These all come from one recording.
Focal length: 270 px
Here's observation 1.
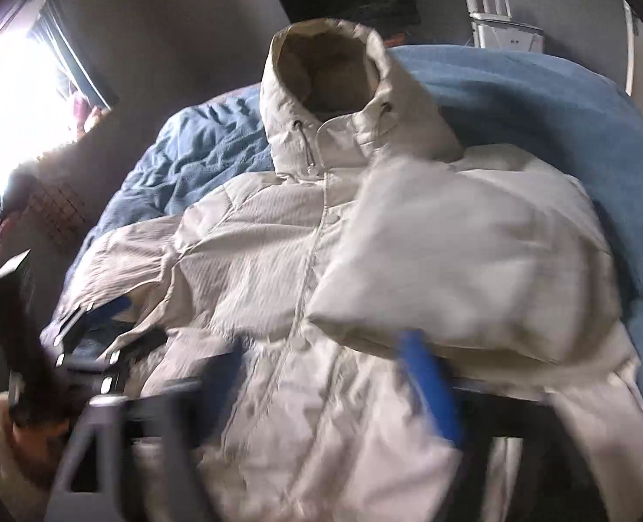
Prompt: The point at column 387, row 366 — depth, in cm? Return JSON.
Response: {"result_cm": 17.8}

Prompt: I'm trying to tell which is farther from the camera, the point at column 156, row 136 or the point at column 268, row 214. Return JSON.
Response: {"result": "point at column 156, row 136"}

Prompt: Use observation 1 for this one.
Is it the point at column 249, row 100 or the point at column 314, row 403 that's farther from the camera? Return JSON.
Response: {"result": "point at column 249, row 100"}

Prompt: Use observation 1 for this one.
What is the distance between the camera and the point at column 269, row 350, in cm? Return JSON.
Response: {"result_cm": 22.4}

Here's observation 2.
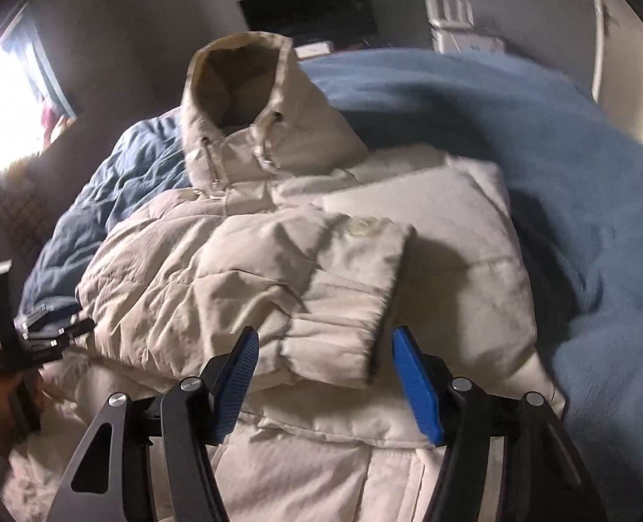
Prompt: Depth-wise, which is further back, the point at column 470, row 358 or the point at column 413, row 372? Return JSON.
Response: {"result": "point at column 470, row 358"}

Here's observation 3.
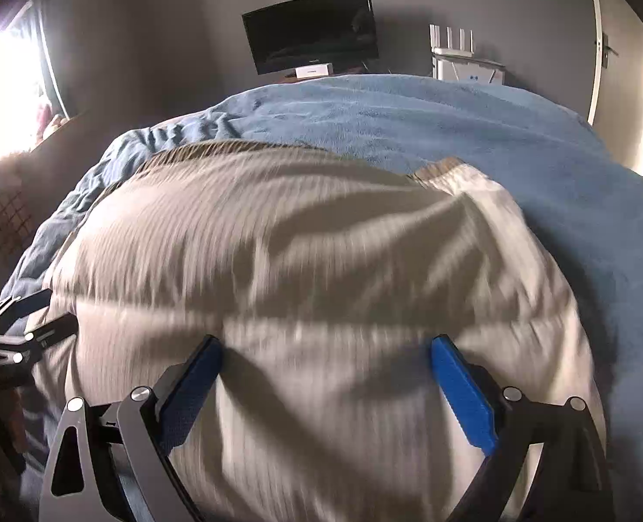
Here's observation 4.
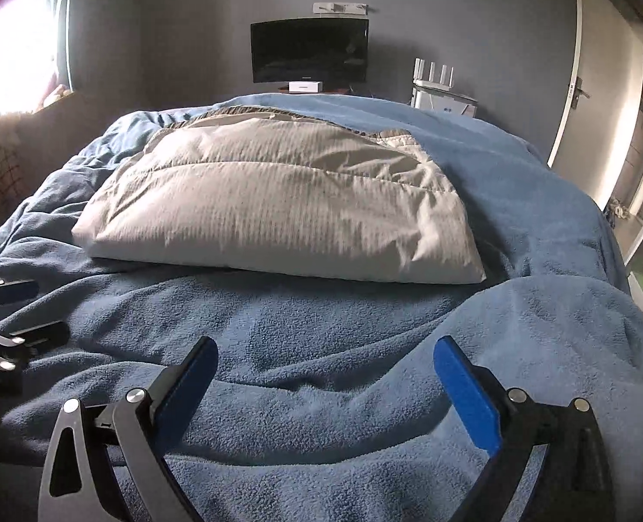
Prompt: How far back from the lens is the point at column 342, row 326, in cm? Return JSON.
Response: {"result_cm": 23.0}

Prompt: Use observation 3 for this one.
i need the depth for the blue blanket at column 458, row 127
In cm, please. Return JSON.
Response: {"result_cm": 30.7}

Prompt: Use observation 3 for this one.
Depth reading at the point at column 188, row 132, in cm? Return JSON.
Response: {"result_cm": 56.7}

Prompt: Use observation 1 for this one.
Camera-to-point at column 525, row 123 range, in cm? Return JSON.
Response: {"result_cm": 27.7}

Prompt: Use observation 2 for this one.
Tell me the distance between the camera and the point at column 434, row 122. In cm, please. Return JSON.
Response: {"result_cm": 32.9}

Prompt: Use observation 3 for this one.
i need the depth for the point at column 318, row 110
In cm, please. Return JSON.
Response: {"result_cm": 46.8}

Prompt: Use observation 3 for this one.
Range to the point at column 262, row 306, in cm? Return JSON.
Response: {"result_cm": 10.9}

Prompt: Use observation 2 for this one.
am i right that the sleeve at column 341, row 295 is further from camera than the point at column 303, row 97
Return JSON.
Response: {"result": false}

